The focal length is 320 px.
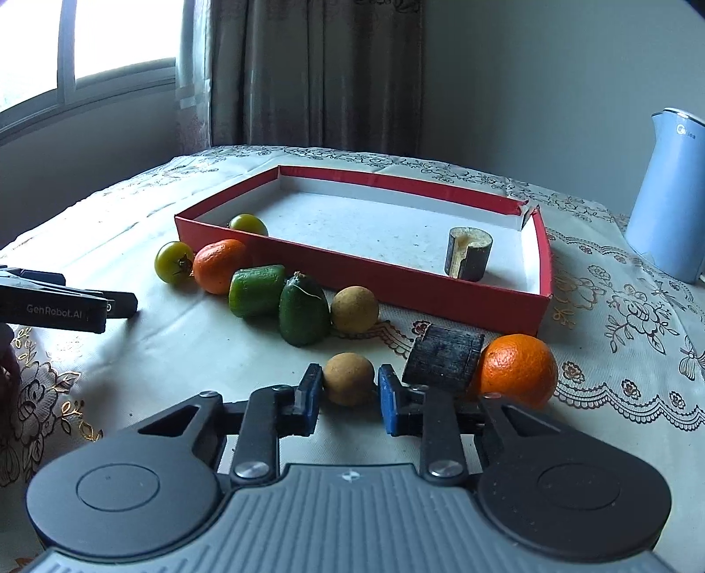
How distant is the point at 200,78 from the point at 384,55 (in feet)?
2.26

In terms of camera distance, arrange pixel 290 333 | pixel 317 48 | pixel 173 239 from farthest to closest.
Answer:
1. pixel 317 48
2. pixel 173 239
3. pixel 290 333

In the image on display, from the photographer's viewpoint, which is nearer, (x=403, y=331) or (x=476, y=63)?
(x=403, y=331)

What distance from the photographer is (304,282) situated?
0.18 metres

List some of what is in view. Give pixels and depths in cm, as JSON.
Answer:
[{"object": "longan", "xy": [349, 378], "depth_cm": 13.5}]

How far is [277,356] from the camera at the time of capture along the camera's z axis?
18.6 centimetres

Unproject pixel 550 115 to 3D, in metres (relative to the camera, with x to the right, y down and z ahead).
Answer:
(0.657, -0.583, 0.817)

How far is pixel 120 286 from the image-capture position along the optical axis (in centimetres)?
23.7

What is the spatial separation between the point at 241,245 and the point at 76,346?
0.469 ft

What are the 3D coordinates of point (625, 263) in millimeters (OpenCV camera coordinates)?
(336, -37, 297)

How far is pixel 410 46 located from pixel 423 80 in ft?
0.52

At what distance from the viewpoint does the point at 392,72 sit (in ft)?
3.42

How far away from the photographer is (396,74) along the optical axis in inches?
41.93

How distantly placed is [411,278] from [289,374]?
0.304 feet

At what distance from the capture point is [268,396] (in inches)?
3.59

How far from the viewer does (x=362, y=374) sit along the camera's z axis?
13.9 centimetres

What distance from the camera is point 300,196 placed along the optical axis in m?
0.39

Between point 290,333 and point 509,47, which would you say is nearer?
point 290,333
